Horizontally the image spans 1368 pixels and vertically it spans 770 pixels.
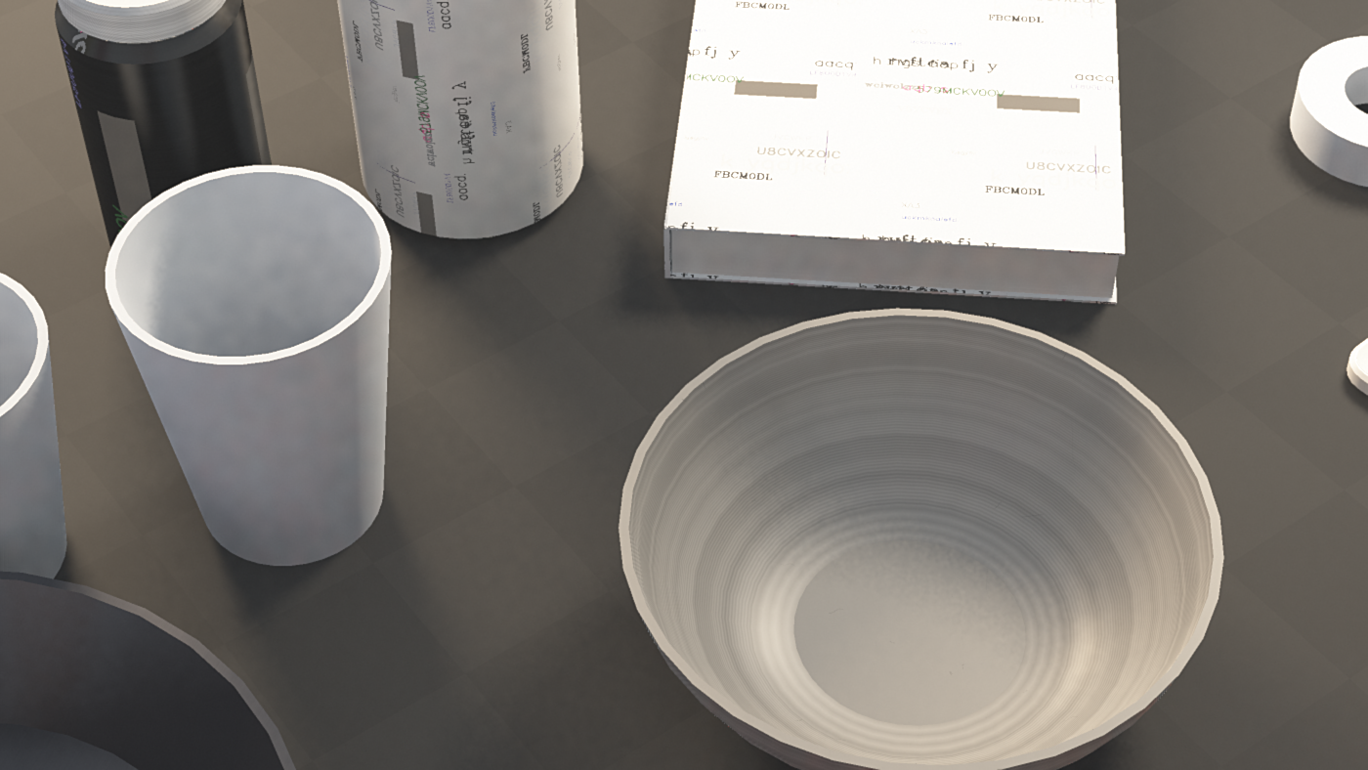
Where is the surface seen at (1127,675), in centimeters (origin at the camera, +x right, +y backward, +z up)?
(13.3, -75.7, -8.7)

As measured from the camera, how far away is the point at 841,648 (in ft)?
2.59

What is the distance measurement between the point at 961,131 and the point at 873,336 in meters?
0.14

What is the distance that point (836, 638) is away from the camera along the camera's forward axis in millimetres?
791

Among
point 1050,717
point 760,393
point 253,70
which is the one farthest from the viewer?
point 253,70

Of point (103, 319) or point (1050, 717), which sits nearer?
point (1050, 717)

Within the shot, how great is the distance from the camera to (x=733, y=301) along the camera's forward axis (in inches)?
35.37

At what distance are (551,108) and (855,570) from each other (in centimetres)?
20.3

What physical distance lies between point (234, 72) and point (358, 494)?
0.504 feet

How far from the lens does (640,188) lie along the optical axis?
939mm

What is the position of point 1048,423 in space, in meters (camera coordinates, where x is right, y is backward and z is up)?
(0.118, -0.814, -0.012)

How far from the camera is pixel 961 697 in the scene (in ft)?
2.54

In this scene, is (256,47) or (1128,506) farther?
(256,47)

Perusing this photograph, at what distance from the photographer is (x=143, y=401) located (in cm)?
86.8

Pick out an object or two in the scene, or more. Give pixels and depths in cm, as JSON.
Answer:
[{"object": "bowl", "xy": [919, 544], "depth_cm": 81.6}]

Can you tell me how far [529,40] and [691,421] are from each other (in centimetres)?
15.4

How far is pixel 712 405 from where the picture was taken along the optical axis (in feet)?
2.63

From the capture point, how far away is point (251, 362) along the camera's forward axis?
73.0 cm
